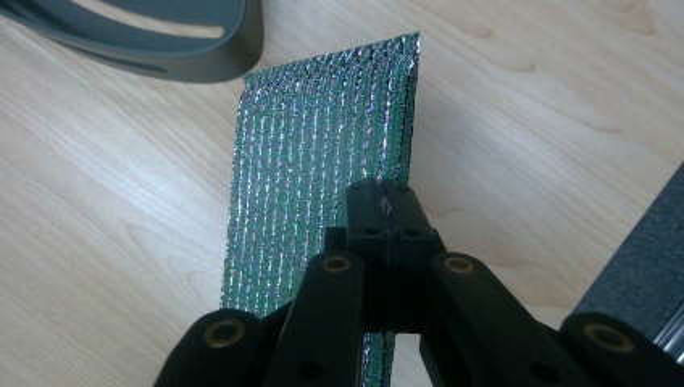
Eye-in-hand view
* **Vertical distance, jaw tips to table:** 10 cm
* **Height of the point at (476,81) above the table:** 0 cm
